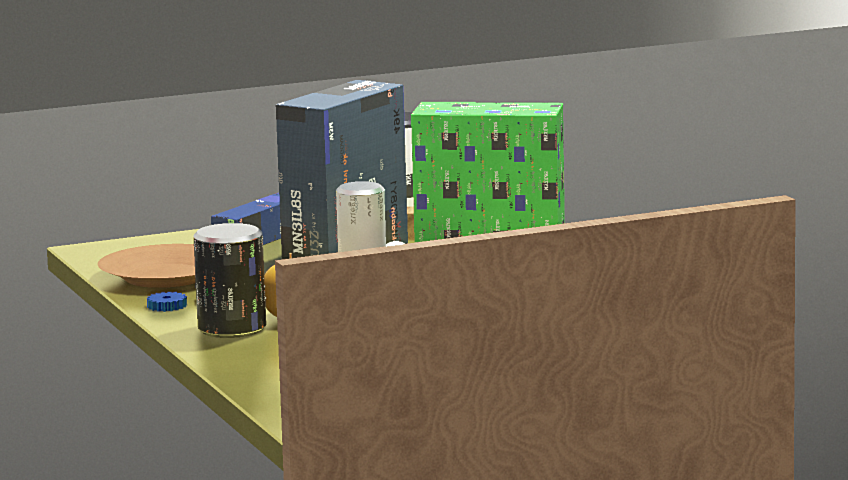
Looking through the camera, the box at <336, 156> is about 3.23 metres away.
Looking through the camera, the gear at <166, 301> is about 3.15 metres away.
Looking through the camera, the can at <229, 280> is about 3.02 metres away.
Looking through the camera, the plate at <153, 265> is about 3.33 metres away.
